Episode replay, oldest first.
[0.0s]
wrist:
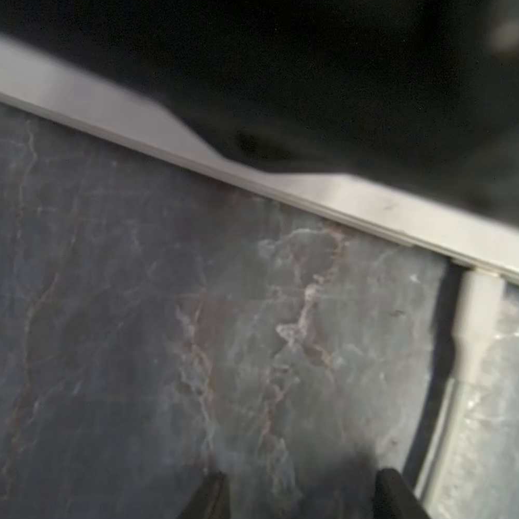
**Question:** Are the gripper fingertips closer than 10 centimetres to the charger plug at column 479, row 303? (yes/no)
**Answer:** Yes.

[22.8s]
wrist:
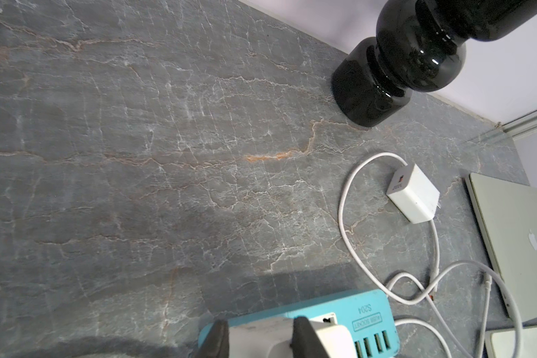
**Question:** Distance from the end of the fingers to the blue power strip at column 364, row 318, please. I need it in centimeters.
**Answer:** My estimate: 13 centimetres.

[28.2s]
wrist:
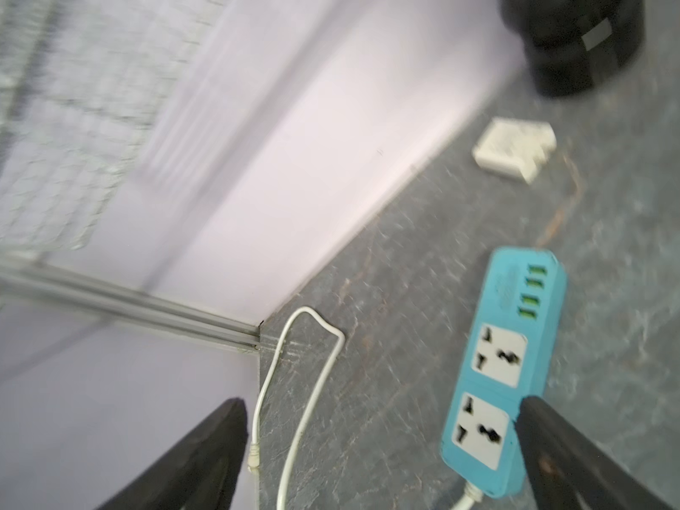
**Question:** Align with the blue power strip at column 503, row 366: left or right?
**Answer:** From what I can see, right.

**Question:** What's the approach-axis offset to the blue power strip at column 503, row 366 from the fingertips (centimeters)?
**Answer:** It's 9 centimetres.

